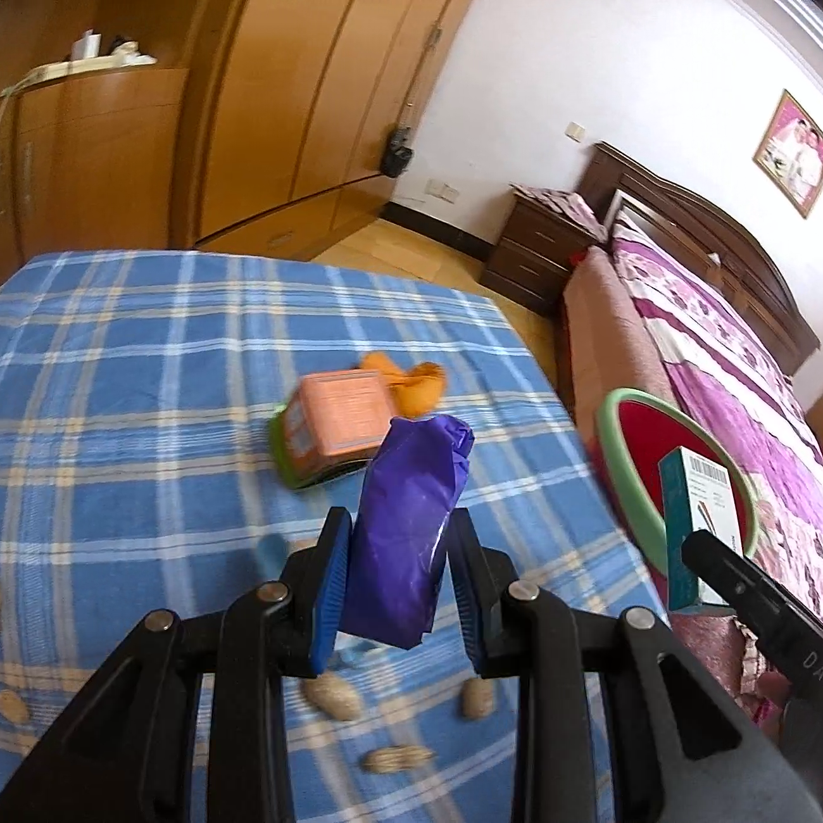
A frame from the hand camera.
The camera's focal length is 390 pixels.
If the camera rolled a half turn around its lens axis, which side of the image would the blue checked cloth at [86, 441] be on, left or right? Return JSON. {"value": "right"}
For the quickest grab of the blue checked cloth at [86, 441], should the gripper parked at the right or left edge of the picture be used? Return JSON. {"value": "left"}
